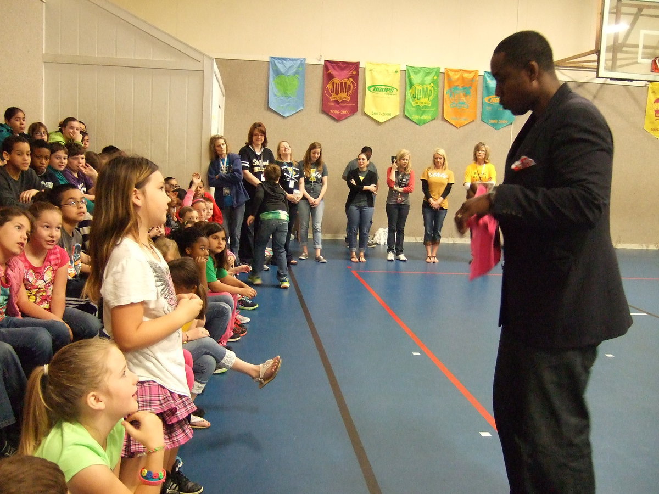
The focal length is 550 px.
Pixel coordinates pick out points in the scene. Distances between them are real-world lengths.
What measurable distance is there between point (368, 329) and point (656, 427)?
206 cm

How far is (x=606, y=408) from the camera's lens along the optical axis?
303 centimetres

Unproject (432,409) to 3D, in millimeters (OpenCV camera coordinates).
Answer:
(549, 868, 2934)

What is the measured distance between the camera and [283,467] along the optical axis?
2.33m

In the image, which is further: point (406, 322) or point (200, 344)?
point (406, 322)

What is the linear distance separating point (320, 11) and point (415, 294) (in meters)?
5.83

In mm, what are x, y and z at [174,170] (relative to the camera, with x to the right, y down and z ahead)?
(-1846, -912, 6551)

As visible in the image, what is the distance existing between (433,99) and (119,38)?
17.4 feet

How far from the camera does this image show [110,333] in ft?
5.68

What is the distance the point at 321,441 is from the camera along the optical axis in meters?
2.56

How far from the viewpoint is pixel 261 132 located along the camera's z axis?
641 centimetres

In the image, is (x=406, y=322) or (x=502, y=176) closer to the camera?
(x=406, y=322)

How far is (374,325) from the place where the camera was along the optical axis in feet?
14.5

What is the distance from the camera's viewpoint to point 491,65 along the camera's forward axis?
1590mm

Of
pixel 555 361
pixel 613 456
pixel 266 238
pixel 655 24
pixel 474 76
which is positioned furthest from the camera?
pixel 474 76

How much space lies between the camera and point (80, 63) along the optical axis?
6332mm

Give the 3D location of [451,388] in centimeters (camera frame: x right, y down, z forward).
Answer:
(72, 83, 322)

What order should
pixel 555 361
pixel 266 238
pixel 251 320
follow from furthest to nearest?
pixel 266 238 > pixel 251 320 > pixel 555 361

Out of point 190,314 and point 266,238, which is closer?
point 190,314

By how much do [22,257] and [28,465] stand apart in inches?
81.9

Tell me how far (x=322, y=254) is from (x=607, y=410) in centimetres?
517

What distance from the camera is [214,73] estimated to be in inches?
261

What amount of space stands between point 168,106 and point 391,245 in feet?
11.4
